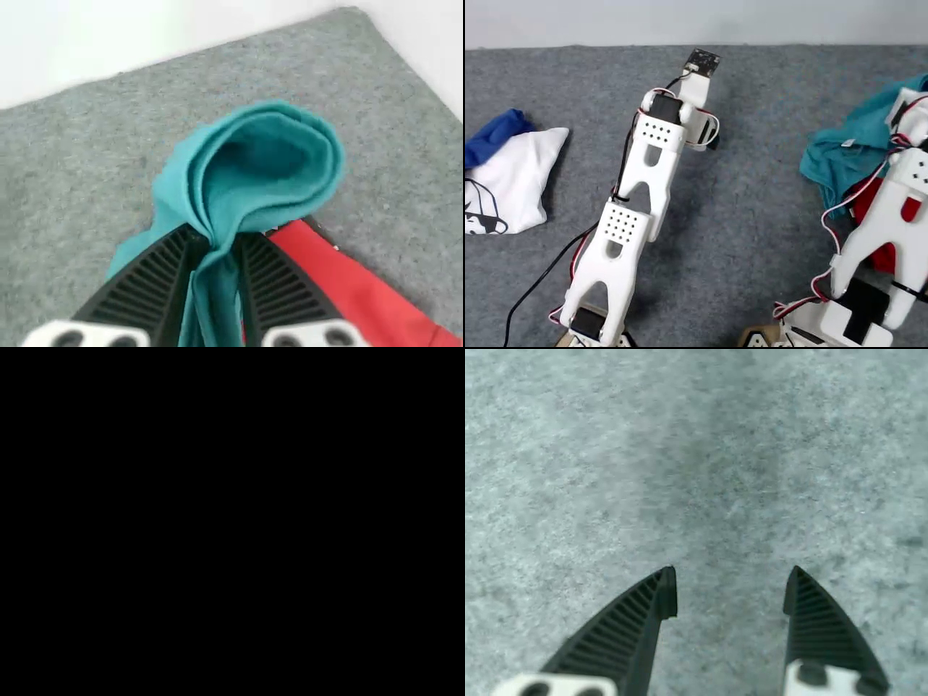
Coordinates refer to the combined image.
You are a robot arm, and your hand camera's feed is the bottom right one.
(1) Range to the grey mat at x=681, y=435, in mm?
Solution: 172 millimetres
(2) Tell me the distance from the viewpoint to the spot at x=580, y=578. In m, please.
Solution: 0.18 metres
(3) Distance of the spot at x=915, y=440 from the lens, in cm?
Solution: 17 centimetres
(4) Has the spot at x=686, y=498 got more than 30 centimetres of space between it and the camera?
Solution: no
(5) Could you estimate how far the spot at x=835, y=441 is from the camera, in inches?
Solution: 7 inches
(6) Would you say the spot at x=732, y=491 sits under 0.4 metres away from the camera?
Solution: yes
